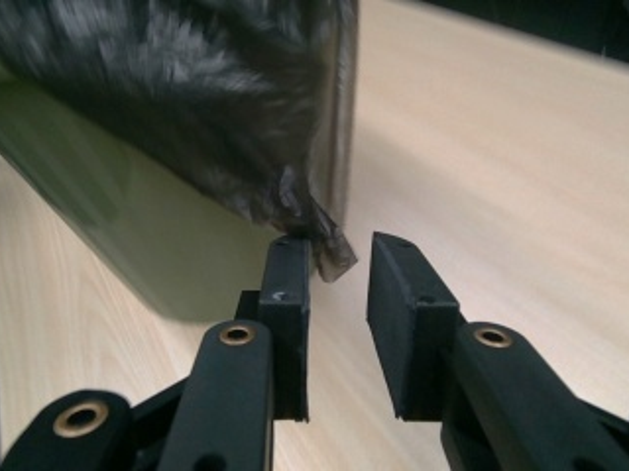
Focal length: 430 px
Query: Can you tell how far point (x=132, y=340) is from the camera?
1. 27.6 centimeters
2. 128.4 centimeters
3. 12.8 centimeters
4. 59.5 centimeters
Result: 1
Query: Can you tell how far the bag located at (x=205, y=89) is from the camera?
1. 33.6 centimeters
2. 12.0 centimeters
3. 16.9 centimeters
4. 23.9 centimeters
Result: 2
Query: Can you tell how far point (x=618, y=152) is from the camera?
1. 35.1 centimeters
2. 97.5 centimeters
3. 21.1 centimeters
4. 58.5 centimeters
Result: 1
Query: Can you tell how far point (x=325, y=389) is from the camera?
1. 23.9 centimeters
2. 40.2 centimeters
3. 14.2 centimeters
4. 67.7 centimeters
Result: 1
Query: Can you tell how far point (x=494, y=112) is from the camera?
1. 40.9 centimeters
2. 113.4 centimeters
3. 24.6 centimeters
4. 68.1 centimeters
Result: 1
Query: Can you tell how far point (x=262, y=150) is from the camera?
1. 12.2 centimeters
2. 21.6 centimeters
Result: 1
